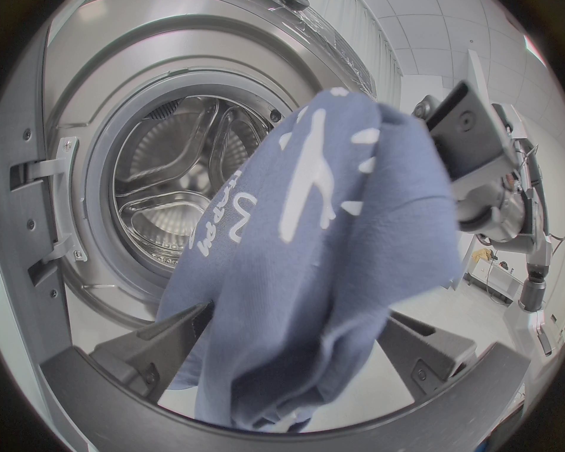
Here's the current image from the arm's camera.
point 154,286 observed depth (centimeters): 16.0
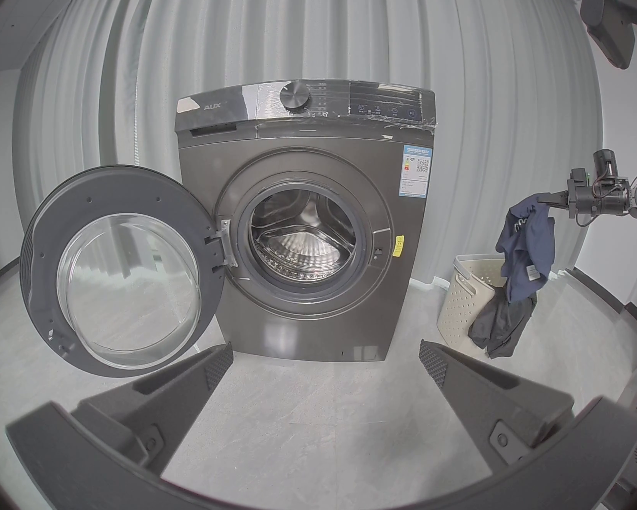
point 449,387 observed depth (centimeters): 7.0
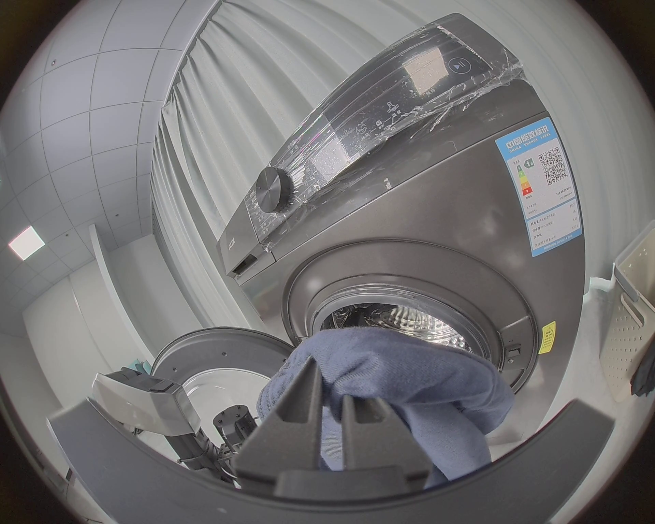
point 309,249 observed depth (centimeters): 23.9
